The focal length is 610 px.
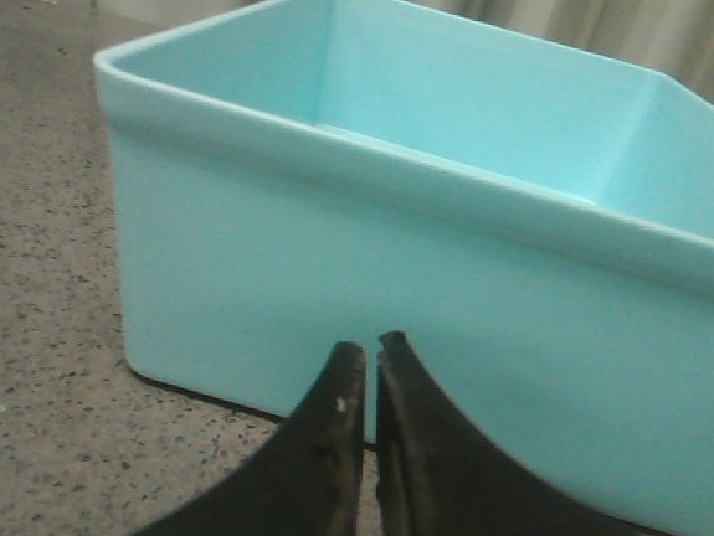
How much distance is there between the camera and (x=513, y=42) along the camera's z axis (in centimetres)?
39.2

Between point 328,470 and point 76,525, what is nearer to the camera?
point 328,470

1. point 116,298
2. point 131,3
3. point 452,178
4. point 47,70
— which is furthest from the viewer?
point 131,3

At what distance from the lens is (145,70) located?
0.562 ft

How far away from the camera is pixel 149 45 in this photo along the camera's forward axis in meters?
0.173

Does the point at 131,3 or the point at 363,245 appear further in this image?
the point at 131,3

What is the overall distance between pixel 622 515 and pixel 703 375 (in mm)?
59

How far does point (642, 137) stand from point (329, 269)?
1.038ft

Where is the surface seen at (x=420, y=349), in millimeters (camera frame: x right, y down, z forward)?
(18, 23, 174)

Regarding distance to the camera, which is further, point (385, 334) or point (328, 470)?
point (385, 334)

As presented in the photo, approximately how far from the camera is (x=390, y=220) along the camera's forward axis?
6.09 inches

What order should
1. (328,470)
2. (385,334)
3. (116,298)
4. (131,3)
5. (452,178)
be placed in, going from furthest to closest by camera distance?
(131,3)
(116,298)
(385,334)
(452,178)
(328,470)

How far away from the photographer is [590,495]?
0.193 m

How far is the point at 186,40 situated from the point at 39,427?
0.404 feet

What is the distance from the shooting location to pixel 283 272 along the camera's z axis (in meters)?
0.169

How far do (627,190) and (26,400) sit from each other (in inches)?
14.02

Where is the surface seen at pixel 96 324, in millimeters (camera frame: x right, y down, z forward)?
(-92, 20, 221)

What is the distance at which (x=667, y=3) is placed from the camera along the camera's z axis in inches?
21.64

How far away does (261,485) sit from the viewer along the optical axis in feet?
0.216

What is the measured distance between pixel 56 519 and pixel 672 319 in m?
0.163

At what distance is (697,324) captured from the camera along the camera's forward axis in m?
0.155

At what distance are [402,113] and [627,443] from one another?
0.981 feet

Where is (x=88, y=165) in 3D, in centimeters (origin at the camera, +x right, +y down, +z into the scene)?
(-13.9, -5.3, 32.2)
